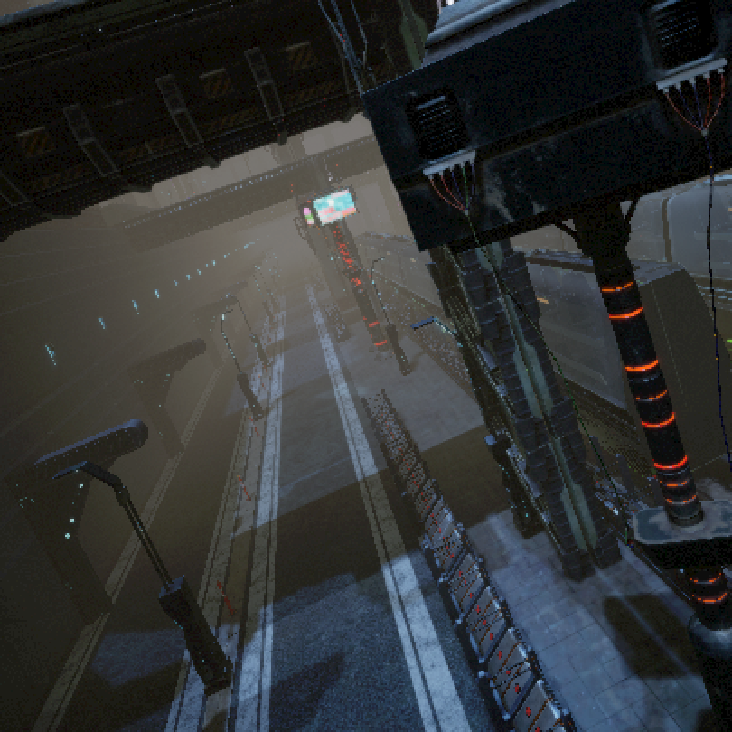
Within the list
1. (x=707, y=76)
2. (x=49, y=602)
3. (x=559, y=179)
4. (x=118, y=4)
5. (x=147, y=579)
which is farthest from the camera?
(x=147, y=579)

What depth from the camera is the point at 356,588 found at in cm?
1472

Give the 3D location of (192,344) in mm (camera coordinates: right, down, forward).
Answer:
(-8196, -1240, 28794)

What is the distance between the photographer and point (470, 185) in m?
4.03

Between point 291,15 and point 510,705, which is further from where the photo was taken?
point 510,705

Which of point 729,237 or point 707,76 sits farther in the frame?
point 729,237

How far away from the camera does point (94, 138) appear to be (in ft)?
27.4

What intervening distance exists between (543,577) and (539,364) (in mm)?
4782

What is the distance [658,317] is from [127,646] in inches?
613

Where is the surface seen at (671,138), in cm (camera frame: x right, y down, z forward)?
(199, -148, 344)

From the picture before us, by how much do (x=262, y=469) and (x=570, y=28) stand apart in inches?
879

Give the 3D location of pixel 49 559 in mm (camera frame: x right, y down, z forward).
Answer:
(-8637, 5182, 17733)

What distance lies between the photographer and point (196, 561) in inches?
760

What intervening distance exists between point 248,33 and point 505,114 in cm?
618

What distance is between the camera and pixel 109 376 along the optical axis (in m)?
26.5

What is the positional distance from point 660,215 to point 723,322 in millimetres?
4337

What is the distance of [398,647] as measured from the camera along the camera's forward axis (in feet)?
40.7

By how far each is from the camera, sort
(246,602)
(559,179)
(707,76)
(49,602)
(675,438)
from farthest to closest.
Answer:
(49,602), (246,602), (675,438), (559,179), (707,76)

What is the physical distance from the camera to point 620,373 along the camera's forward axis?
12.5m

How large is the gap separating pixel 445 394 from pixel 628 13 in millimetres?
20793

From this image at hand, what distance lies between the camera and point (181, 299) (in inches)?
1856

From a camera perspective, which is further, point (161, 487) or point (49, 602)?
point (161, 487)

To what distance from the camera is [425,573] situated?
46.3ft
